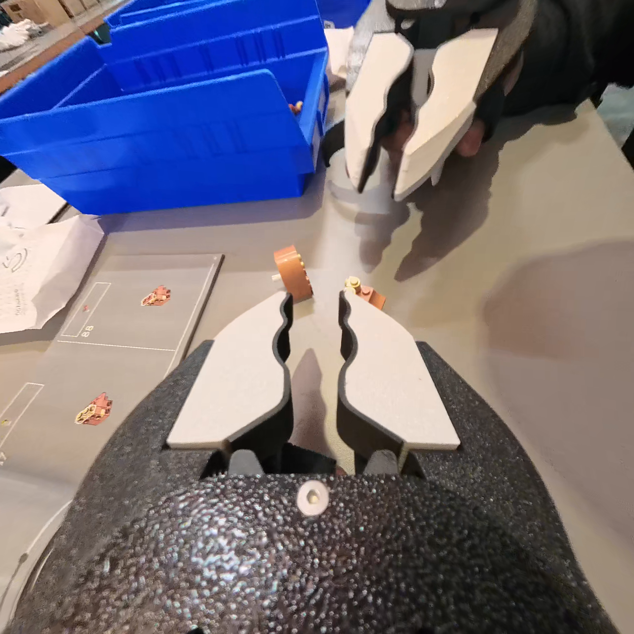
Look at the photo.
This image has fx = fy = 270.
**Question:** For pixel <629, 233> and pixel <322, 456>, whose distance to the camera is larger? Answer in JSON.
**Answer:** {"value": "pixel <629, 233>"}

**Question:** how far away is pixel <69, 232> from pixel <332, 354>
Give it in inches. Answer in JSON.
**Answer:** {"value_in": 10.7}

**Question:** camera to pixel <316, 340> distance pls
Give it in inches. Answer in JSON.
**Answer:** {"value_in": 7.2}

**Question:** Depth to pixel <332, 354>, please. Give it in inches. Answer in JSON.
**Answer:** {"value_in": 6.9}

**Question:** Depth of pixel <17, 584> from the viewer? Give it in inches. Answer in JSON.
**Answer:** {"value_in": 4.3}

**Question:** What's the distance to pixel <59, 31> from the camera position? Give it in inches. Answer in JSON.
**Answer:** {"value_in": 58.5}

